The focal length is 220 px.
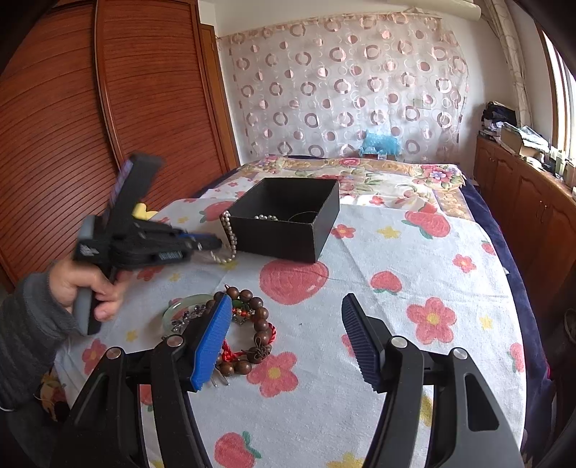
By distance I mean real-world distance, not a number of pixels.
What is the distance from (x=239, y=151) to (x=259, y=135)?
332 millimetres

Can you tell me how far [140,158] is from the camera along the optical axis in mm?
147

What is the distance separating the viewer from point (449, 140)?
4.696ft

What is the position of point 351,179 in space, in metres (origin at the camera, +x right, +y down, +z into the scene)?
(0.349, -0.342, 1.138)

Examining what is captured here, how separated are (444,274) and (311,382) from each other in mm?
187

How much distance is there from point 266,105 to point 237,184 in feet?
4.25

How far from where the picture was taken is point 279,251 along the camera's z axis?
27.0 cm

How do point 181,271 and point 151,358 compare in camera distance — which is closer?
point 151,358

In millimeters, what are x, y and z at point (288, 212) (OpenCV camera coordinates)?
(2, -49, 362)

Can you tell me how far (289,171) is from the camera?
1330 millimetres

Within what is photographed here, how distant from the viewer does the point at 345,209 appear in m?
0.35

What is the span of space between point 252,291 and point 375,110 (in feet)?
6.66

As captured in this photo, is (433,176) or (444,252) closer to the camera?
(444,252)

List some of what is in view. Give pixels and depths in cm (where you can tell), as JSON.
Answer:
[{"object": "pale green bangle", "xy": [180, 306]}, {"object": "pearl necklace", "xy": [230, 238]}, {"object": "floral cover", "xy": [378, 176], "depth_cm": 111.0}, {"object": "brown wooden bead bracelet", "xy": [259, 324]}, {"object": "black open box", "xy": [288, 238], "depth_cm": 25.1}, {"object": "wooden wardrobe", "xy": [90, 126]}]

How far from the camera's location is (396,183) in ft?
3.37

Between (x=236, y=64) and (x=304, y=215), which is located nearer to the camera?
(x=304, y=215)

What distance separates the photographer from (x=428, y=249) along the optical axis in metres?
0.24

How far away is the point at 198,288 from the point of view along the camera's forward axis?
0.841 ft
